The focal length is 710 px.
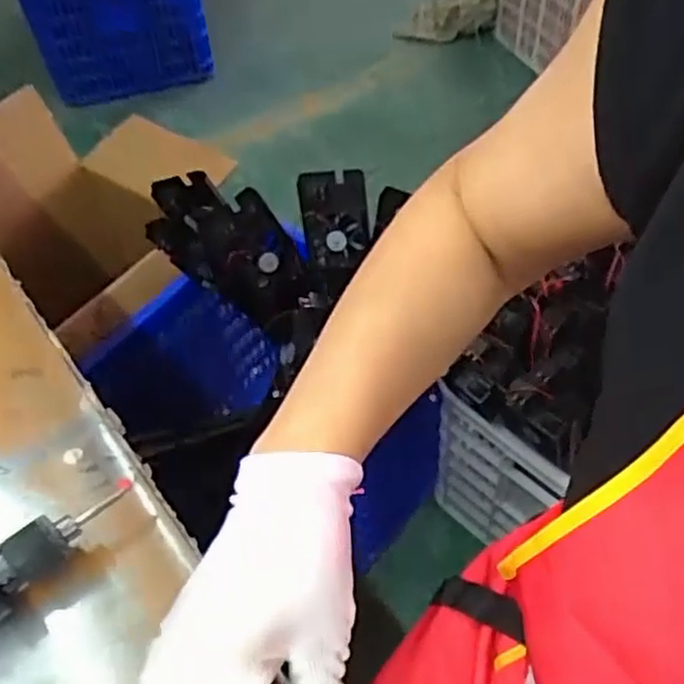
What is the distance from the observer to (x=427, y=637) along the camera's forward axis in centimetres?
48.2

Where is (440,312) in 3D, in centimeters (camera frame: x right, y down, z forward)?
(5.5, -1.2, 39.0)

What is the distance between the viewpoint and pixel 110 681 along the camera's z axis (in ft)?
1.132

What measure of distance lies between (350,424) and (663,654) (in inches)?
7.30

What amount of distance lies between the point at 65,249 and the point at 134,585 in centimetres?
104.9

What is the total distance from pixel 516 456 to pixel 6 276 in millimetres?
641

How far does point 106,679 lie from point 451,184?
31.3 centimetres

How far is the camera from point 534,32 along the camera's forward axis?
83.20 inches

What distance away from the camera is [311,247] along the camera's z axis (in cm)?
112.2

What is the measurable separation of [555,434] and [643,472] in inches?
22.43

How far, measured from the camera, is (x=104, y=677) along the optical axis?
34.7 cm

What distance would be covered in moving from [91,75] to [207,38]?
358 mm

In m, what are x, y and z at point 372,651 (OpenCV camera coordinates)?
(0.053, 0.529, 1.130)

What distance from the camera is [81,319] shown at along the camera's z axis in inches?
44.31

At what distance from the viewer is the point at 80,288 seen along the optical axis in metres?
1.347

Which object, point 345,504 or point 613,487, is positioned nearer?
point 613,487

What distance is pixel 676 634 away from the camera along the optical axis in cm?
23.1

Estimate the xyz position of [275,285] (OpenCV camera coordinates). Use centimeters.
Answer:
(-9.4, -7.2, 112.0)

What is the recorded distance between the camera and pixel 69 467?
43.9 centimetres
